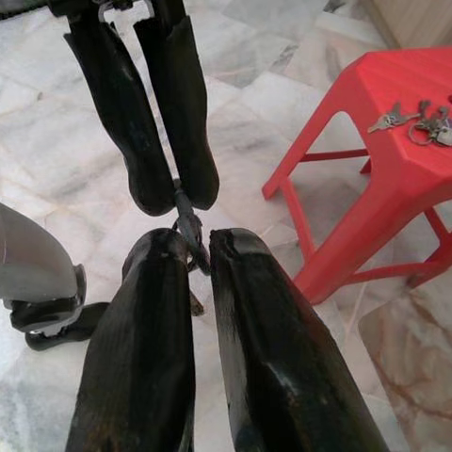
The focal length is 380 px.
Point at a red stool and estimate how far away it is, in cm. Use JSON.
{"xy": [415, 178], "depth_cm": 53.4}
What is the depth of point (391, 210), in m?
0.587
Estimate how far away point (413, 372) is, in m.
0.509
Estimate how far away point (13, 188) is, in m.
0.981
